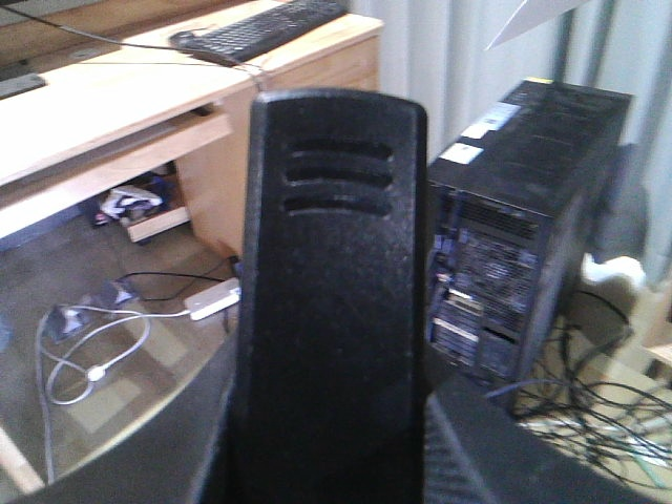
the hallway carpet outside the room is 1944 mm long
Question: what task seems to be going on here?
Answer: no clear task going on

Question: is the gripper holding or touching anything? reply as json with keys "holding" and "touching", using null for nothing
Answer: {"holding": null, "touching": null}

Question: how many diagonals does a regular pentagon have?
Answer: a regular pentagon has five diagonals.

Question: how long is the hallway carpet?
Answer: the hallway carpet is 1944 mm long.

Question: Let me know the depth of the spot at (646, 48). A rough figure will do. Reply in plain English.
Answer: Maybe 1.2 meters.

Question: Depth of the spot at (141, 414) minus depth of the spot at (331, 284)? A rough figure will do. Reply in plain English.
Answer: 1.2 meters, approximately.

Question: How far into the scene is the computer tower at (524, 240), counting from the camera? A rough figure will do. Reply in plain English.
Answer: About 0.9 meters from the camera.

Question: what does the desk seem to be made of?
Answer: light-coloured wood

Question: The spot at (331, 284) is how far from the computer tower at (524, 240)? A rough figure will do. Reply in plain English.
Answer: Roughly 0.9 meters in a straight line.

